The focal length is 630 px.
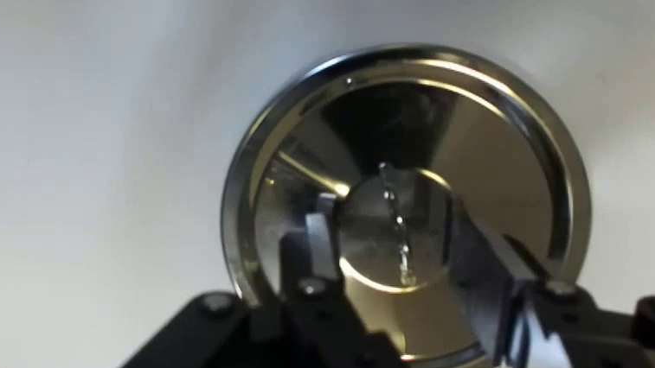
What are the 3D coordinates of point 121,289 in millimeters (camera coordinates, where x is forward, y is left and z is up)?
(187, 62, -32)

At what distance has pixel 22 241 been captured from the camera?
0.183 m

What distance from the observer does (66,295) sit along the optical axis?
0.187 meters

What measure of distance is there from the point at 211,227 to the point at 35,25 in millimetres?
74

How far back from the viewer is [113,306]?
0.188m

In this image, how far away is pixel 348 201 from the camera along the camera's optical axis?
177 mm

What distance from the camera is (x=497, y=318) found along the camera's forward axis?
0.486 feet

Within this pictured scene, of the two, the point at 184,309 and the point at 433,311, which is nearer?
the point at 184,309

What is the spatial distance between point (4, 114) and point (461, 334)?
145 millimetres

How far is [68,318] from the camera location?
18.9cm

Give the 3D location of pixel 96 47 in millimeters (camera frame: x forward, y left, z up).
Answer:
(169, 63, 37)

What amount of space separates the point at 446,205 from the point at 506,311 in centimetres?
4.1

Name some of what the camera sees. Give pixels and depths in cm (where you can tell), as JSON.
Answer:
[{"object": "thin wire handle", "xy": [398, 226]}, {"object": "lid", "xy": [429, 212], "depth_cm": 17.8}]

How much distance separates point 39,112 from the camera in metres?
0.173

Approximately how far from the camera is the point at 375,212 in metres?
0.178

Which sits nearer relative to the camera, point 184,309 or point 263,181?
point 184,309
